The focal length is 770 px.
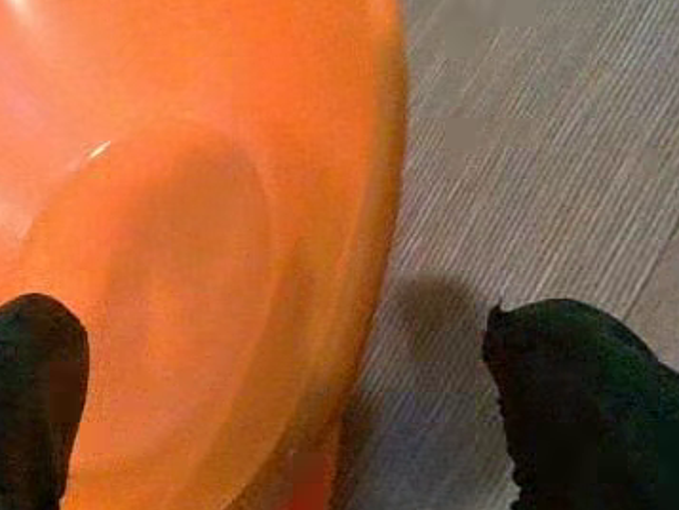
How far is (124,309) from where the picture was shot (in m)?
0.170

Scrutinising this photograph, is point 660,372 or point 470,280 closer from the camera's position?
point 660,372

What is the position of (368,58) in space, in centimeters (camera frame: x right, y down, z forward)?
(0.3, -2.5, 10.0)

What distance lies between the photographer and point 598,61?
0.159 metres

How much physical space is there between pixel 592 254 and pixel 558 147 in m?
0.023

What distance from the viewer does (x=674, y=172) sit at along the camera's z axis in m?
0.144

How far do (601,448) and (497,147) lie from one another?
0.304ft

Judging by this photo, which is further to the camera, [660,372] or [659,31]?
[659,31]

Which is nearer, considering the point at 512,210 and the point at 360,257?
the point at 360,257

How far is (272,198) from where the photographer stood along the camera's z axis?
0.522 feet

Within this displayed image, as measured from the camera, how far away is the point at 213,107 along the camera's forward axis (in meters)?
0.171

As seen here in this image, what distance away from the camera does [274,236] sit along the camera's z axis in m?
0.157

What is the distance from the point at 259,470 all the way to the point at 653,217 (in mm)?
90

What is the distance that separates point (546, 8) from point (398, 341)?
0.078 m

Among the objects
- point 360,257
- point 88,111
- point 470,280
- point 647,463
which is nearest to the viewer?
point 647,463

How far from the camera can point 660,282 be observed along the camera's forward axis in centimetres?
13.7

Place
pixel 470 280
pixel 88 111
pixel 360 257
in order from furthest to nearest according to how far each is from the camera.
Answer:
pixel 88 111 → pixel 470 280 → pixel 360 257

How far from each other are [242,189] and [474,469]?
0.073 metres

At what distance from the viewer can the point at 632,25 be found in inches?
6.28

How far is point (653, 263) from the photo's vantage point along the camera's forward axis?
0.139 meters

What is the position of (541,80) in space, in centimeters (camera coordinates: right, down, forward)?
(4.0, -3.5, 16.2)

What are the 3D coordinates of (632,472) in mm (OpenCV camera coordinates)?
(25, 19, 70)
